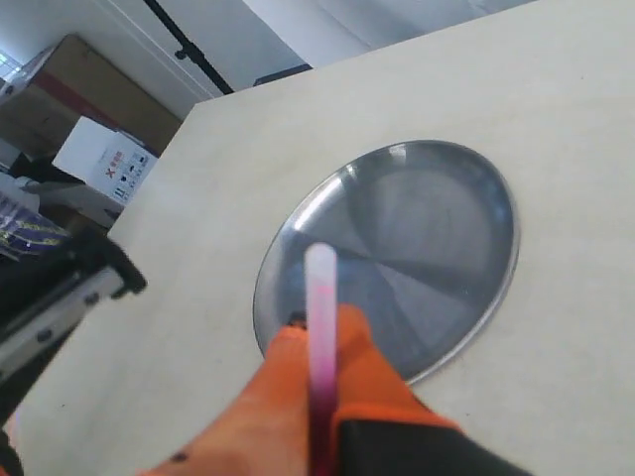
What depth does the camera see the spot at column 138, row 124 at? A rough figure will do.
The camera is 2.29 metres from the spot at column 138, row 124.
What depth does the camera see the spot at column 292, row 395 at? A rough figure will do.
The camera is 0.08 metres from the spot at column 292, row 395.
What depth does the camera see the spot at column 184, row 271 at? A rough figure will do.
The camera is 0.65 metres from the spot at column 184, row 271.
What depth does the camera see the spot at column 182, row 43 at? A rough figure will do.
The camera is 1.13 metres from the spot at column 182, row 43.
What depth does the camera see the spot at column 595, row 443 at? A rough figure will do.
The camera is 0.27 metres from the spot at column 595, row 443.
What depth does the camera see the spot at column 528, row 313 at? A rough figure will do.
The camera is 0.34 metres from the spot at column 528, row 313.
